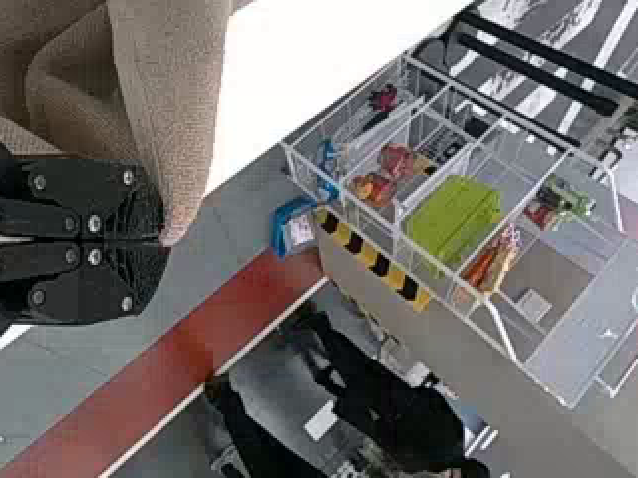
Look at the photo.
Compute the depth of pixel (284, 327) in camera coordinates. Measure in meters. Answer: 3.278 meters.
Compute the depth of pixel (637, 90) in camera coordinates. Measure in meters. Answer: 1.694 meters.
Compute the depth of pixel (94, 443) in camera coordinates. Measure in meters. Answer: 2.327 meters.
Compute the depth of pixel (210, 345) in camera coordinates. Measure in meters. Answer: 2.587 meters.
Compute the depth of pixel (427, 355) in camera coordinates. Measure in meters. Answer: 2.582 meters.
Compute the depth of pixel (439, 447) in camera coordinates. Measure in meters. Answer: 2.422 meters.
